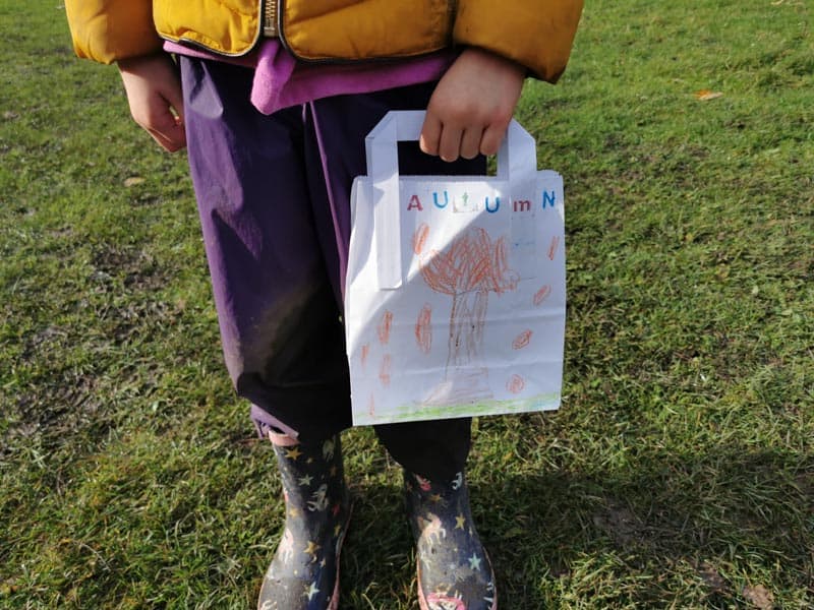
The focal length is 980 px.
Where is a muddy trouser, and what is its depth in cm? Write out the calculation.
Pixel: (297, 250)
Edge pixels: (248, 70), (410, 470)
Size in the image = sqrt((410 - 248)^2 + (470 - 70)^2) = 432 px
Actual size: about 38.1 cm
Depth = focal length * actual size / size in the image = 980 * 38.1 / 432 = 86.4 cm
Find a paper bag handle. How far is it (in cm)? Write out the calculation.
Pixel: (389, 179)
Edge pixels: (374, 203), (527, 132)
Size in the image = sqrt((527 - 374)^2 + (203 - 132)^2) = 169 px
Actual size: about 14.2 cm
Depth = focal length * actual size / size in the image = 980 * 14.2 / 169 = 82.3 cm
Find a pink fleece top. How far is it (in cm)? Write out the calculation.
Pixel: (321, 77)
Edge pixels: (164, 49), (441, 75)
Size in the image = sqrt((441 - 164)^2 + (75 - 49)^2) = 278 px
Actual size: about 22.7 cm
Depth = focal length * actual size / size in the image = 980 * 22.7 / 278 = 80.0 cm
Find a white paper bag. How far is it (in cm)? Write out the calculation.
Pixel: (455, 286)
Edge pixels: (421, 112), (449, 417)
Size in the image = sqrt((449 - 421)^2 + (417 - 112)^2) = 306 px
Actual size: about 26.9 cm
Depth = focal length * actual size / size in the image = 980 * 26.9 / 306 = 86.2 cm
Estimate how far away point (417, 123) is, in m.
0.821
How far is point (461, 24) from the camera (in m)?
0.774
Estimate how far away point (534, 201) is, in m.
0.849
